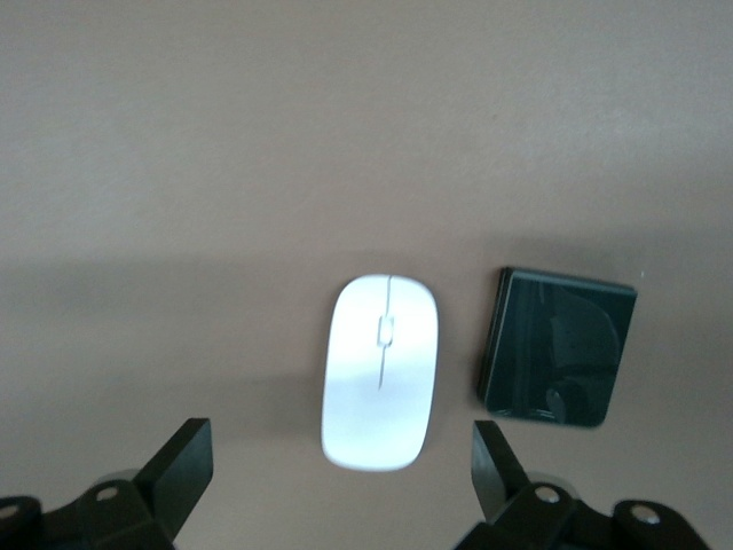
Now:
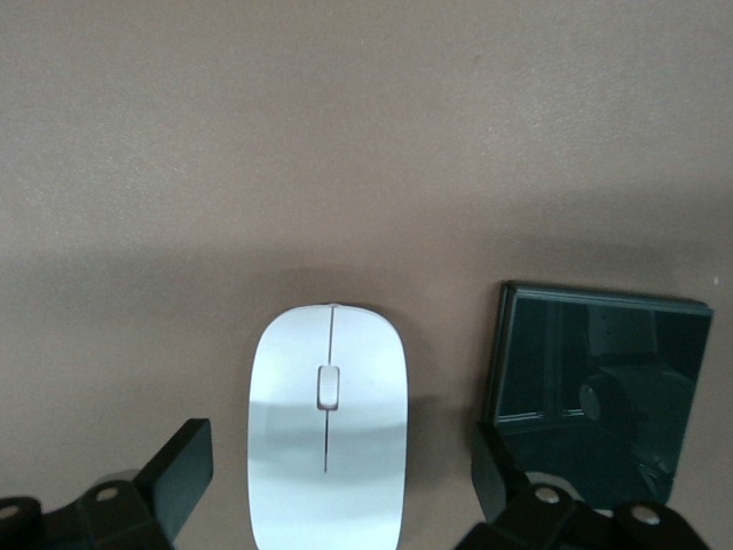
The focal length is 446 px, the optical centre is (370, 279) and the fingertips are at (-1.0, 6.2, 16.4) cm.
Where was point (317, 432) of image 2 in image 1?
[375, 363]
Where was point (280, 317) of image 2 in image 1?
[352, 282]
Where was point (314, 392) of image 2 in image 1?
[375, 335]
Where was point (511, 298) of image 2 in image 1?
[508, 278]
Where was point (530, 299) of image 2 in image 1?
[521, 279]
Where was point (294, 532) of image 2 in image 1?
[354, 437]
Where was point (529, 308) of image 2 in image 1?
[520, 286]
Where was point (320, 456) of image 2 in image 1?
[376, 379]
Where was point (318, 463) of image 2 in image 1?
[375, 384]
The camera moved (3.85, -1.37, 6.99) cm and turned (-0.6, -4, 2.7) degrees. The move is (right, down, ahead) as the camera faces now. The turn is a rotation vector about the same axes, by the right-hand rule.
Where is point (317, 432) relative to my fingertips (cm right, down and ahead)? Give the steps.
In image 1: (375, 363)
Lens distortion: small
Corrected for the turn = (375, 363) rotated by (0.6, 4, -2.7) degrees = (410, 357)
Shift in x = 410 − 317 = 93 px
Pixels from centre = 410 − 370 = 40 px
Depth = (focal length × move right − pixels from centre × move ahead) ÷ shift = (446 × 3.85 − 40 × 6.99) ÷ 93 = (1717.1 − 279.6) ÷ 93 = 1437.5 ÷ 93 = 15.5 cm
Right of the camera = (x − centre x) × depth ÷ focal length = (317 − 370) × 15.5 ÷ 446 = -1.8 cm
Down from the camera = (y − centre y) × depth ÷ focal length = (432 − 279) × 15.5 ÷ 446 = 5.3 cm
Offset = (right, down, depth) − fingertips = (-1.8, 5.3, 15.5) − (-1.0, 6.2, 16.4) = (-0.8, -0.9, -0.9) cm
Would closing now pinch that exact spot? yes
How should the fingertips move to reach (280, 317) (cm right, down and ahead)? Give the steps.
In image 1: (352, 282)
Lens distortion: small
Corrected for the turn = (352, 282) rotated by (0.6, 4, -2.7) degrees = (383, 277)
Shift in x = 383 − 280 = 103 px
Pixels from centre = 383 − 370 = 13 px
Depth = (focal length × move right − pixels from centre × move ahead) ÷ shift = (446 × 3.85 − 13 × 6.99) ÷ 103 = (1717.1 − 90.87) ÷ 103 = 1626.23 ÷ 103 = 15.8 cm
Right of the camera = (x − centre x) × depth ÷ focal length = (280 − 370) × 15.8 ÷ 446 = -3.2 cm
Down from the camera = (y − centre y) × depth ÷ focal length = (317 − 279) × 15.8 ÷ 446 = 1.3 cm
Offset = (right, down, depth) − fingertips = (-3.2, 1.3, 15.8) − (-1.0, 6.2, 16.4) = (-2.2, -4.9, -0.6) cm
Would closing now pinch that exact spot? no
